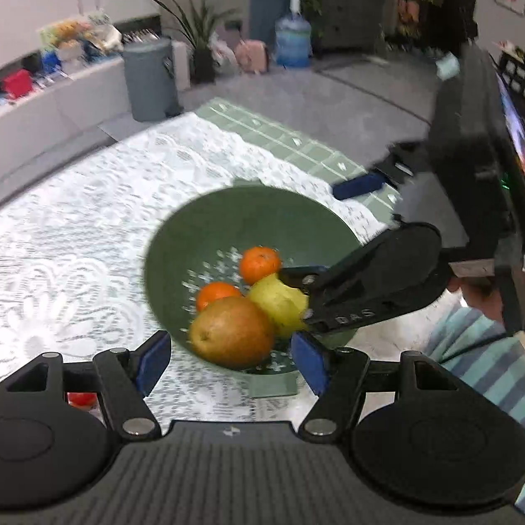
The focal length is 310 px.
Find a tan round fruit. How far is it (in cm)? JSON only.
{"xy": [232, 334], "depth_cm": 21.7}
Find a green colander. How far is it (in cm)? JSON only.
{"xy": [198, 246], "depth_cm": 33.2}
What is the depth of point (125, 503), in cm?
3.6
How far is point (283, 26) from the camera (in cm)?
177.5
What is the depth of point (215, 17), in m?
1.398
